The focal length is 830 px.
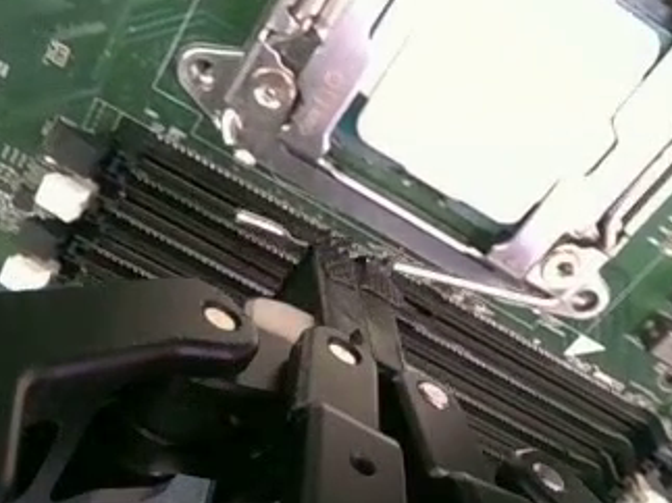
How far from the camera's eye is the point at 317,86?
0.507 ft

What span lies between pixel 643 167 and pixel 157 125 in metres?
0.094

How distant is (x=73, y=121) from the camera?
163 millimetres

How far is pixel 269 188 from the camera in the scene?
16.9cm

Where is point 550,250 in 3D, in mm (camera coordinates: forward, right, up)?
(172, 43, 0)

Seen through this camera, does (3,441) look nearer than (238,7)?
Yes

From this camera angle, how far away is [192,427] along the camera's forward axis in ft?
0.348

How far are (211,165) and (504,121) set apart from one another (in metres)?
0.057

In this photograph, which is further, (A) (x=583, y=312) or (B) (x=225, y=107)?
(A) (x=583, y=312)

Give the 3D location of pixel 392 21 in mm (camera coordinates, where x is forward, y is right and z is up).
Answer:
(149, 9, 39)

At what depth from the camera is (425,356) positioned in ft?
0.612

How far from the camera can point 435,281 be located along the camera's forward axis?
7.14 inches

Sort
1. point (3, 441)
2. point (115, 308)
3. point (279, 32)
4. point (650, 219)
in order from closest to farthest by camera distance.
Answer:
point (3, 441), point (115, 308), point (279, 32), point (650, 219)

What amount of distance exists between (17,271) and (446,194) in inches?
3.37

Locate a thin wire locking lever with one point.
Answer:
(494,285)

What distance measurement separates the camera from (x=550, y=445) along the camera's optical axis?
0.198 metres

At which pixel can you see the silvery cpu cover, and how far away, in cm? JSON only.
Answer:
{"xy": [290, 57], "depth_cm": 15.3}

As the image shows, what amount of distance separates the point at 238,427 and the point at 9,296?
3.6 centimetres

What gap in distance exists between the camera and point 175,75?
0.523 ft
